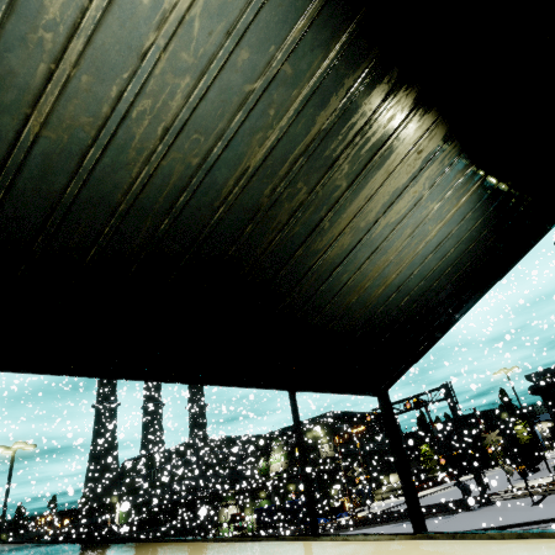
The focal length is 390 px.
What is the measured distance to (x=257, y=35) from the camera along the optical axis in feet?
11.8

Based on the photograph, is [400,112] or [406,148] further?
[406,148]

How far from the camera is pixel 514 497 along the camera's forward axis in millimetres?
28152

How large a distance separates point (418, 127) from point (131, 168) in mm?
3626

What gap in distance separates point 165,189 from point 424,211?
164 inches

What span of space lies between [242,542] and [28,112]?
11.7ft

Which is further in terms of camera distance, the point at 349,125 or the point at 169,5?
the point at 349,125

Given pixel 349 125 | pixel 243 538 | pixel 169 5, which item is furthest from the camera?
pixel 349 125

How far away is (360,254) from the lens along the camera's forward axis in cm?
634

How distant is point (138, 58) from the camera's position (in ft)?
11.0

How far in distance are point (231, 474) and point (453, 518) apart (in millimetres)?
50521

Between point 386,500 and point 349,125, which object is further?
point 386,500

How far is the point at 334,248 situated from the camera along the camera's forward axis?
5.97m

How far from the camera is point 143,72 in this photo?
3.44 m

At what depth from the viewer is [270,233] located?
523 centimetres

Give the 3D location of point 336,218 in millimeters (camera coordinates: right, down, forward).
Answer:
(865, -856, 5560)

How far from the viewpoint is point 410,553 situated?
1656 millimetres

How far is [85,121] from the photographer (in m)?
3.53

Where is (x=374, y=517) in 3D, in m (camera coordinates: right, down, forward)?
(9.98, 24.04, 39.69)

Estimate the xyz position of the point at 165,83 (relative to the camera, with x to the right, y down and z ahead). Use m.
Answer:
(-0.97, -1.74, 3.57)

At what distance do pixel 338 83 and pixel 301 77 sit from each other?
0.47 m

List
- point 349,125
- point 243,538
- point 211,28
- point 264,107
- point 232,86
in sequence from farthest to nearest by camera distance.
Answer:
1. point 349,125
2. point 264,107
3. point 232,86
4. point 211,28
5. point 243,538

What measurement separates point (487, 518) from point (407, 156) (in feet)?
84.3
